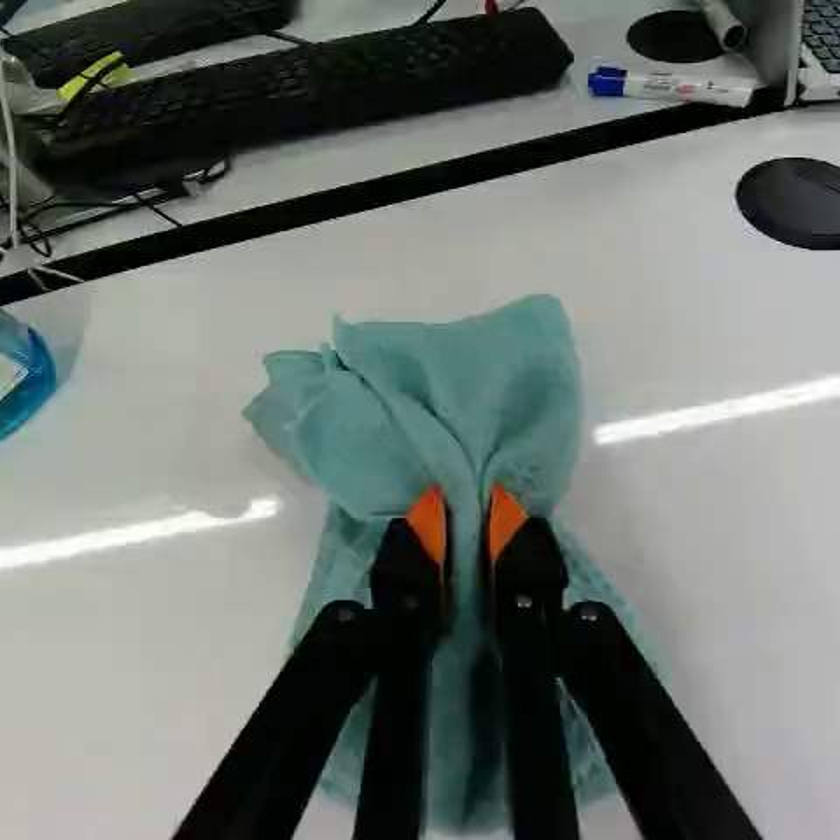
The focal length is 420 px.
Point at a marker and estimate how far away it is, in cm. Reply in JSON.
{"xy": [606, 79], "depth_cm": 32.2}
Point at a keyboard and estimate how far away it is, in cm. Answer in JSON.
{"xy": [209, 112], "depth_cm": 32.6}
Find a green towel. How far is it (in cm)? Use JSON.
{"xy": [466, 406], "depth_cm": 16.9}
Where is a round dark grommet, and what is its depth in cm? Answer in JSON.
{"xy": [807, 202], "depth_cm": 27.3}
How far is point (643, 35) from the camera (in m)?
0.364
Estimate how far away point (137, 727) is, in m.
0.189
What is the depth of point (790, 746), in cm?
16.2
